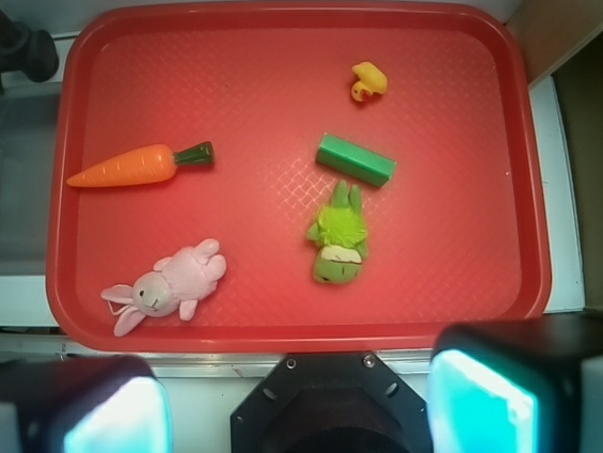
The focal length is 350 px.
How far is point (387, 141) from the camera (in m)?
0.297
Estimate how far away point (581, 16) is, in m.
0.234
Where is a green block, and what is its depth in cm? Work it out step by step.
Pixel: (355, 159)
Edge pixels: (319, 146), (390, 176)
Apparent span = sqrt((390 - 319)^2 + (176 - 146)^2) = 77 px
Physical span: about 6.1 cm
Distance = focal length * physical span / apparent span = 350 * 6.1 / 77 = 27.7 cm
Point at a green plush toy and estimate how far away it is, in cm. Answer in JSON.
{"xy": [338, 237], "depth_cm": 26.0}
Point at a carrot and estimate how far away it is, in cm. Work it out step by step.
Pixel: (127, 167)
Edge pixels: (137, 148), (142, 184)
Apparent span = sqrt((142 - 137)^2 + (184 - 148)^2) = 36 px
Physical span: about 2.8 cm
Distance = focal length * physical span / apparent span = 350 * 2.8 / 36 = 27.2 cm
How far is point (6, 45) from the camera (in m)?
0.265
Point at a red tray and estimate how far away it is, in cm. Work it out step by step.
Pixel: (447, 283)
Edge pixels: (53, 177), (539, 177)
Apparent span = 539 - 53 = 486 px
Physical span: about 40.4 cm
Distance = focal length * physical span / apparent span = 350 * 40.4 / 486 = 29.1 cm
